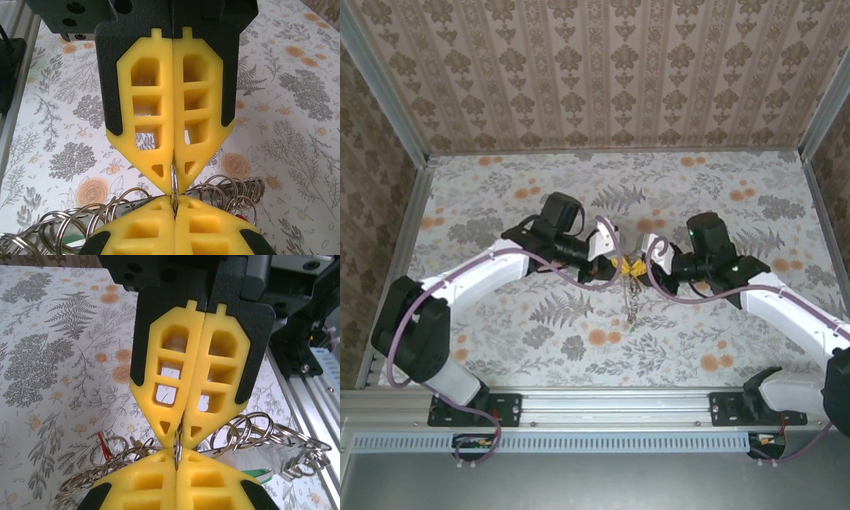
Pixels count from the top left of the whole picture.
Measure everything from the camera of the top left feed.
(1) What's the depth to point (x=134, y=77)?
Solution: 0.078 meters or so.
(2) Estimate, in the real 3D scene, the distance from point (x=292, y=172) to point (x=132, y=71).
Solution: Roughly 0.294 meters.
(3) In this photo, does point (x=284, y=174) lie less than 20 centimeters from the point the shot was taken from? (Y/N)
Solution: N.
